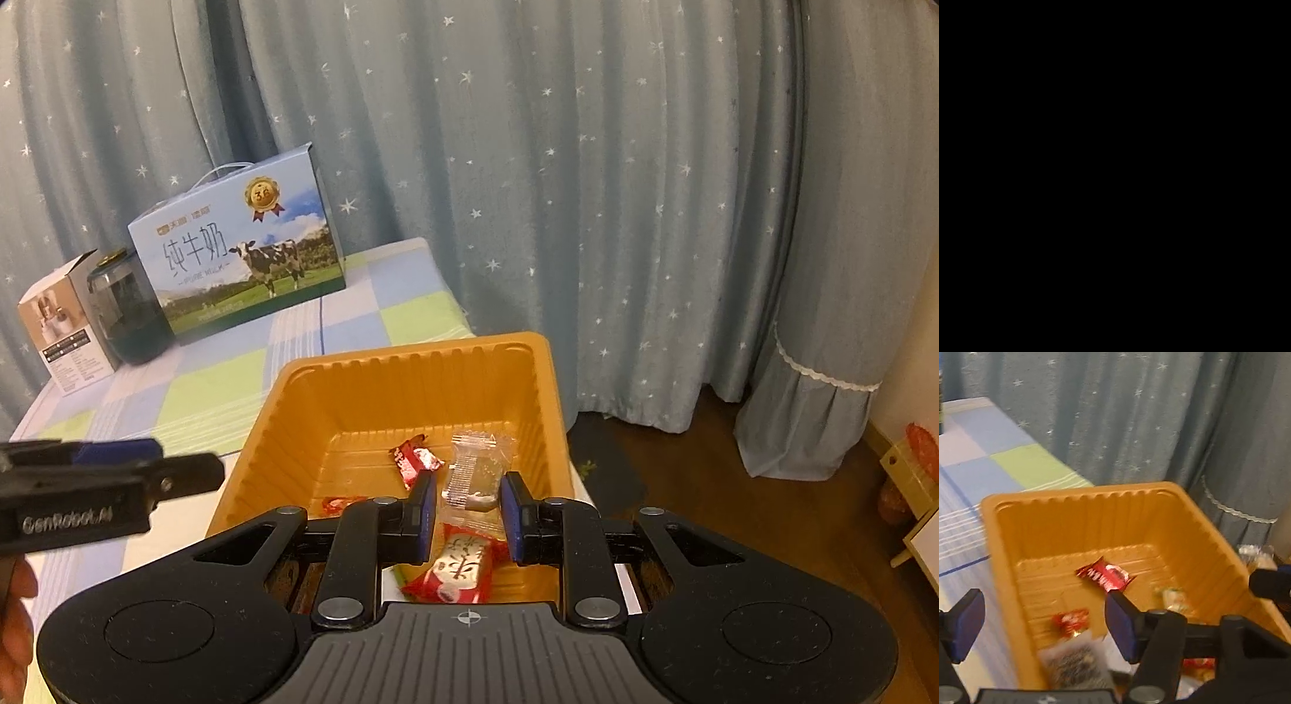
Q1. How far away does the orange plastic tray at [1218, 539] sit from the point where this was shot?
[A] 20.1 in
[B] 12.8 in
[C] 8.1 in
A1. B

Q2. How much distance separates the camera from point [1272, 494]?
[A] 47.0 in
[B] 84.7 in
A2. A

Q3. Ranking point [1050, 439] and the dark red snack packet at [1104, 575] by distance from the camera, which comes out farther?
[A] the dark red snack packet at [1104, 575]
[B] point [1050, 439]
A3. B

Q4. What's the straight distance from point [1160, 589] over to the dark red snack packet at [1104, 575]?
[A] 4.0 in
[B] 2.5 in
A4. B

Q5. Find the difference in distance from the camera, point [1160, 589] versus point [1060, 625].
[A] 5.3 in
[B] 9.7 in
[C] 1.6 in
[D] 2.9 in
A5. D

